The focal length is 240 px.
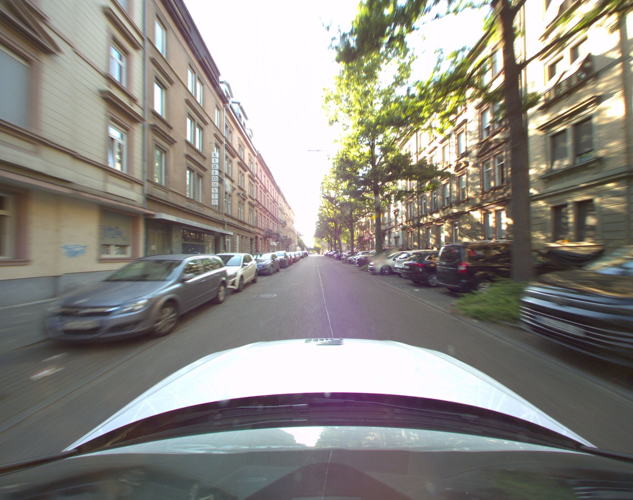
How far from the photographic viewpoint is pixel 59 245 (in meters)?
7.61

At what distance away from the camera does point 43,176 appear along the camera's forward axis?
710 cm

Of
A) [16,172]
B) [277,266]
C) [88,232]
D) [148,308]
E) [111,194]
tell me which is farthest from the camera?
[277,266]

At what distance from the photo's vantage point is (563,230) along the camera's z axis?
11232 millimetres

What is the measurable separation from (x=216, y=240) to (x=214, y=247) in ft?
4.27

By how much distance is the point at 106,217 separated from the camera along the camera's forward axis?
31.4 feet

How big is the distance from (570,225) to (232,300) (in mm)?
14767

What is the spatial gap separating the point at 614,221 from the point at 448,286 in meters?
7.91

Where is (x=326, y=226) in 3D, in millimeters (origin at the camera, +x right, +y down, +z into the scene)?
(1154, -4814, 52052)

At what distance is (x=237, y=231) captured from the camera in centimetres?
2465

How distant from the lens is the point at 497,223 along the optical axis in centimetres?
1521

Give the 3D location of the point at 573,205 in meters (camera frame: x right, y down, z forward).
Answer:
(11.40, -1.92, 10.71)

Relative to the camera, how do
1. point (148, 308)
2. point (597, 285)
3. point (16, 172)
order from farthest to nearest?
point (16, 172) > point (148, 308) > point (597, 285)

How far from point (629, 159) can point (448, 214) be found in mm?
11642

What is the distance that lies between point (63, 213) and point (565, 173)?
20069 millimetres

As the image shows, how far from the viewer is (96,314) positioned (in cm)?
366

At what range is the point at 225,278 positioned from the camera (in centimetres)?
738

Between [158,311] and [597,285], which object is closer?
[597,285]

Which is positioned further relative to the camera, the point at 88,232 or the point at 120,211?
the point at 120,211

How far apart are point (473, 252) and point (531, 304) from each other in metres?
4.02

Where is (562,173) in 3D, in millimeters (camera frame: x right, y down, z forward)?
(11333, -3456, 11115)

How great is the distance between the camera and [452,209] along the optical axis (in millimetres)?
20184

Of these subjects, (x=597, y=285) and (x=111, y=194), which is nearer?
(x=597, y=285)
